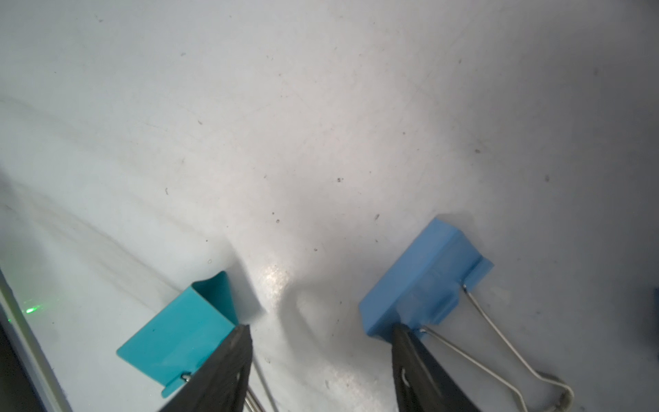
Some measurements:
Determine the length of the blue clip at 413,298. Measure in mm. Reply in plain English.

Estimated 51 millimeters.

